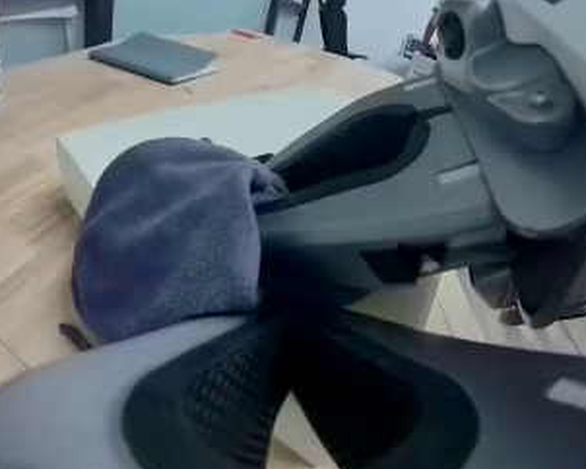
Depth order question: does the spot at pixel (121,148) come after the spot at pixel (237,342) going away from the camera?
yes
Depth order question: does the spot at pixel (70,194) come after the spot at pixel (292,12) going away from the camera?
no
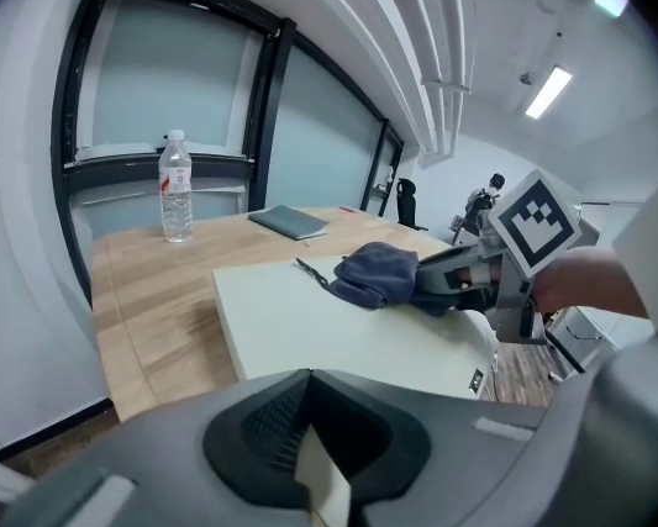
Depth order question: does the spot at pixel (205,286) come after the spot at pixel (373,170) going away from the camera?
no
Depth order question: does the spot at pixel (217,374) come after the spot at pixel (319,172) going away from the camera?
no
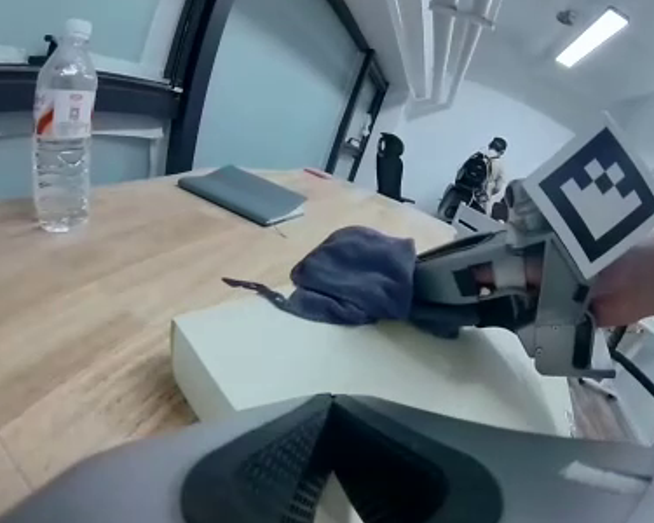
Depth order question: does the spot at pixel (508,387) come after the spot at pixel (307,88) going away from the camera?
no
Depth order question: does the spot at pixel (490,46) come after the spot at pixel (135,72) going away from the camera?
yes
